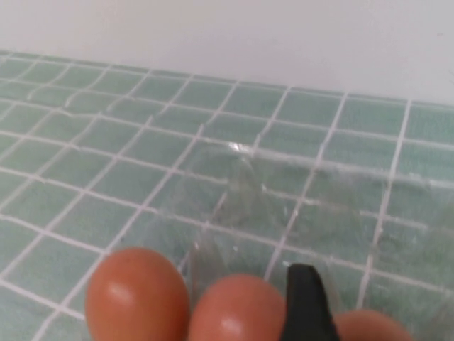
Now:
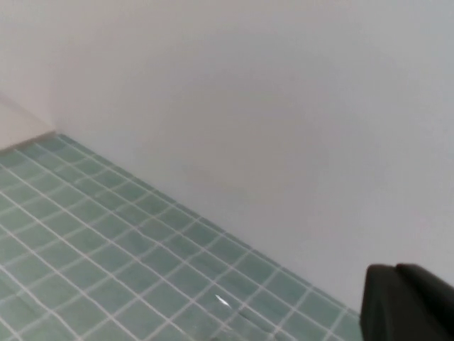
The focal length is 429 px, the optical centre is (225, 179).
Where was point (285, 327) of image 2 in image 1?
[327, 156]
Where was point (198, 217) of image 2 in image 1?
[150, 71]
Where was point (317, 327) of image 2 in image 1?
[377, 138]
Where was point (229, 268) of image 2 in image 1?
[215, 113]
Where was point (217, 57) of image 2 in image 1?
out of view
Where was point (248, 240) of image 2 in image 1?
[231, 71]
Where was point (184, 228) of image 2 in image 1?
[133, 88]
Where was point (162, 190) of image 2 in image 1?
[87, 55]
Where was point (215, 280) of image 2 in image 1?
[199, 134]
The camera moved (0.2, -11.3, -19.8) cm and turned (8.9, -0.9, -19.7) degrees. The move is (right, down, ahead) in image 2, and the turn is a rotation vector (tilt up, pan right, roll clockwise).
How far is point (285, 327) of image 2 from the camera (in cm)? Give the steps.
Same point in image 1: (327, 156)
Lens distortion: small
Corrected for the turn = (327, 156) rotated by (-8.9, 0.9, 19.7) degrees = (325, 259)
Disparity in y = 259 − 327 = -68 px
Pixels from centre = 259 − 179 = 80 px
Depth = (focal length × move down − pixels from centre × move ahead) / disparity = (429 × (-11.3) − 80 × (-19.8)) / (-68) = (-4847.7 − (-1584)) / (-68) = -3263.7 / (-68) = 48.0 cm
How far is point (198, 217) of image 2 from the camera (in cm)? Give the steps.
Same point in image 1: (150, 71)
Lens distortion: small
Corrected for the turn = (150, 71) rotated by (-8.9, 0.9, 19.7) degrees = (187, 122)
Disparity in y = 122 − 217 = -95 px
Pixels from centre = 122 − 179 = -57 px
Depth = (focal length × move down − pixels from centre × move ahead) / disparity = (429 × (-11.3) − (-57) × (-19.8)) / (-95) = (-4847.7 − 1128.6) / (-95) = -5976.3 / (-95) = 62.9 cm
